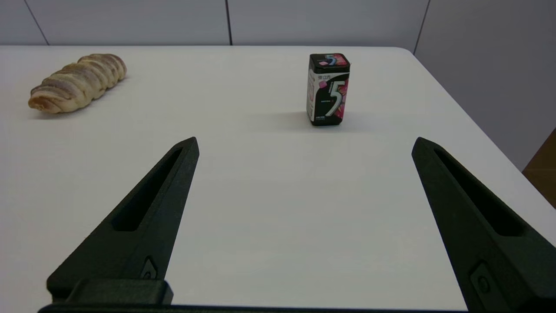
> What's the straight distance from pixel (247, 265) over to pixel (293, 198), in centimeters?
around 8.0 centimeters
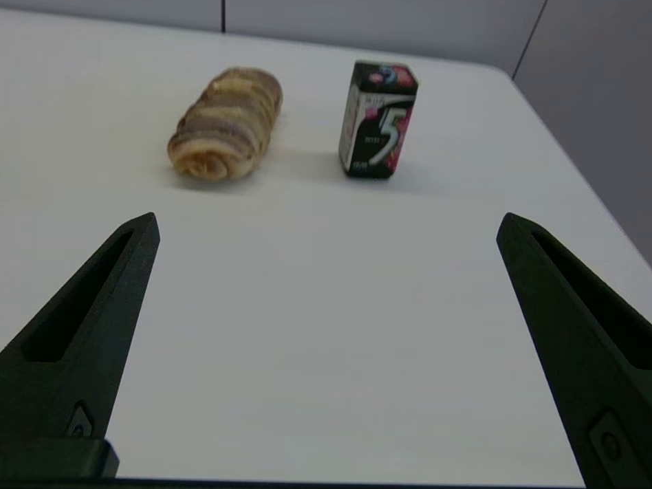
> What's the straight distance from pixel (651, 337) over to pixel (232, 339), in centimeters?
around 18.4 centimeters
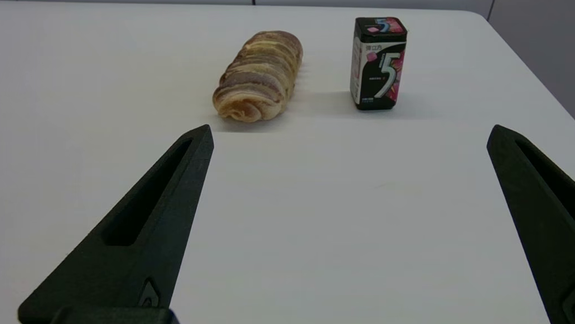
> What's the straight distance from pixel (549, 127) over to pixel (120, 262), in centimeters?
around 39.0 centimeters
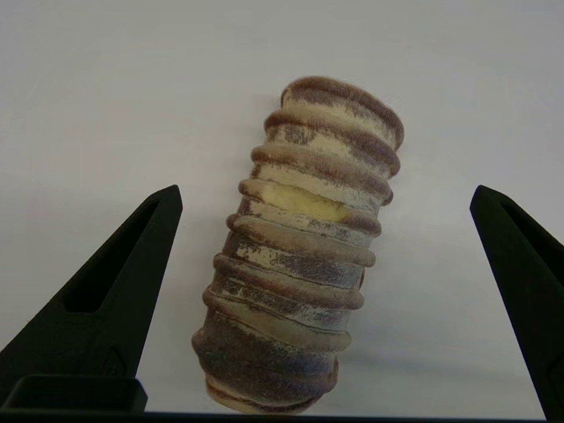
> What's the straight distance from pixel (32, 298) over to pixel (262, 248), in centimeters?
around 15.9 centimeters
